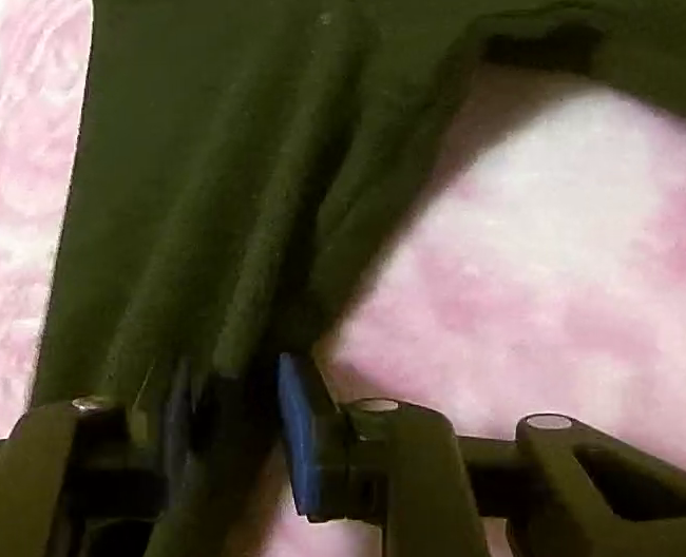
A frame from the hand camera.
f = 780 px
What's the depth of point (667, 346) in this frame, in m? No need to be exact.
about 0.13 m

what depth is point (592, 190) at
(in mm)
about 146 mm

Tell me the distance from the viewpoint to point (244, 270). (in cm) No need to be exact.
about 16 cm

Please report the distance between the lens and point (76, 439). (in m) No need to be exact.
about 0.09 m

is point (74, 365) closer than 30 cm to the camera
yes

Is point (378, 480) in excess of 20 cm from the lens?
no

